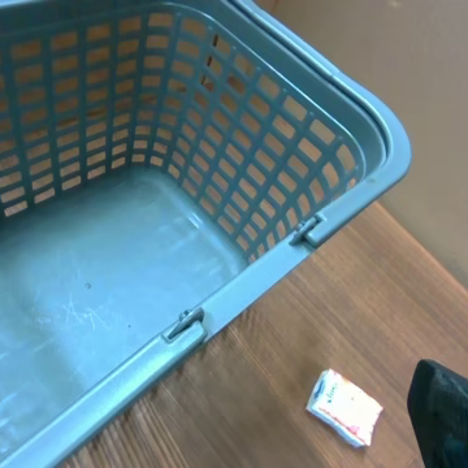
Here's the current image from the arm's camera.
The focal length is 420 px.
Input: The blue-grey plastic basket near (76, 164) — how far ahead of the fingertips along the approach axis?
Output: about 16.1 in
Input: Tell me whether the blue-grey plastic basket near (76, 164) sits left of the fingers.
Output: yep
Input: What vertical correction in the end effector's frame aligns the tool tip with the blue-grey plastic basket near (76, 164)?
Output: 2.8 in down
